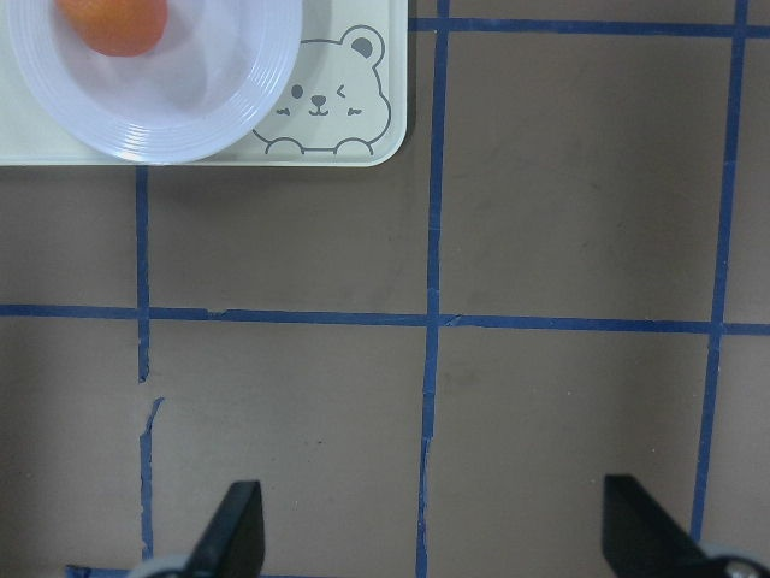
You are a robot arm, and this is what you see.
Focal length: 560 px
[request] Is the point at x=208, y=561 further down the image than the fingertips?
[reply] Yep.
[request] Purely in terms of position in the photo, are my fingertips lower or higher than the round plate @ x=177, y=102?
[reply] Lower.
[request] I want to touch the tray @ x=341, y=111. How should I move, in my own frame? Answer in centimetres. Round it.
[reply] Left 5 centimetres, up 17 centimetres, forward 31 centimetres.
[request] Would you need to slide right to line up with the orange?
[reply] Nope.
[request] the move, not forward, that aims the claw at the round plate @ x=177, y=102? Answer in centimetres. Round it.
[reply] Left 18 centimetres, up 18 centimetres.
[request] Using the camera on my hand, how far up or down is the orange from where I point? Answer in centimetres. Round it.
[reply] Up 22 centimetres.
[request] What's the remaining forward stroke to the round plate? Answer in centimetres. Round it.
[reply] 31 centimetres.
